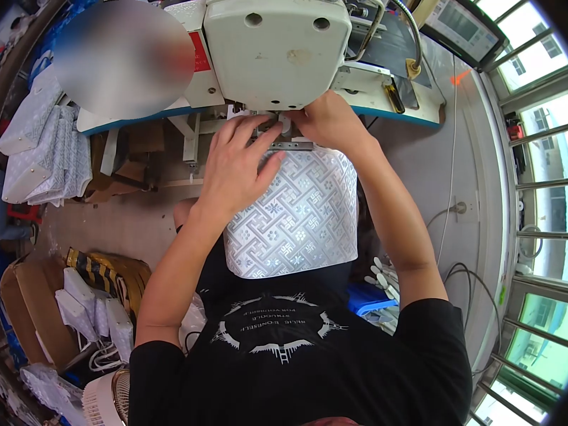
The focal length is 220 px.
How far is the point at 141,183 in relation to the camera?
981 millimetres

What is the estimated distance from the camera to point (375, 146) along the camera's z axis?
28.1 centimetres

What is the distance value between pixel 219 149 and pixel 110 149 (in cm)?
63.6

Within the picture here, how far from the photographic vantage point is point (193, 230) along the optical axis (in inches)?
11.48

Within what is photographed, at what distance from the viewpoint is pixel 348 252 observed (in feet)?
1.44

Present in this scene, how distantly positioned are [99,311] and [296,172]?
1233 millimetres

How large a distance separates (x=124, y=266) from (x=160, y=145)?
25.84 inches

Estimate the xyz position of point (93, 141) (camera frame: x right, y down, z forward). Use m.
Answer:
(-0.659, -0.260, 0.519)

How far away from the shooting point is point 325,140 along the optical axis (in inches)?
11.03

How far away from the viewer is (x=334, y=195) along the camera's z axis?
378 millimetres

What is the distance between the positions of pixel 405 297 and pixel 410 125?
0.70m

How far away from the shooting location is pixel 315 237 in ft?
1.22

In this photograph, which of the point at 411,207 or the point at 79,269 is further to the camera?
the point at 79,269

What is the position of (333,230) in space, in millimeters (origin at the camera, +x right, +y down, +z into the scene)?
(89, 31, 393)

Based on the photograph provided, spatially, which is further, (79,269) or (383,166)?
(79,269)

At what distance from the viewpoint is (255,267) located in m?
0.33

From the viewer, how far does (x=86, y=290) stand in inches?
28.67

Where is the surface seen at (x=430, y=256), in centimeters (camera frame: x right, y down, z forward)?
(24.3, 6.9, 30.0)

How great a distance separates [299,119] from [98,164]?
2.293 feet

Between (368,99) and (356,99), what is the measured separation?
41 millimetres
